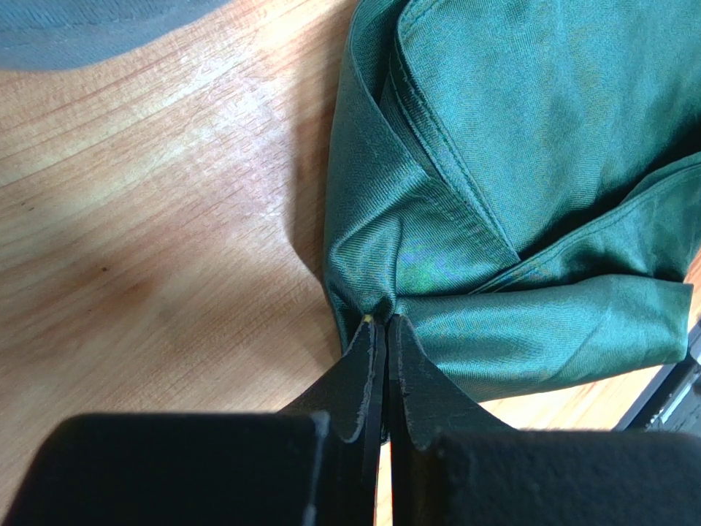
| depth to the napkin located at (531, 165) (millimetres) | 181 |
| pixel (84, 166) distance from viewpoint (millimetres) | 105 |
| how much farther pixel (627, 424) is than pixel (51, 331) (millimetres) | 206 |
| depth reading for pixel (619, 124) (millimetres) | 202 |
| depth reading for pixel (677, 136) (millimetres) | 230 |
| lens-to-pixel (670, 78) distance (millimetres) | 215 |
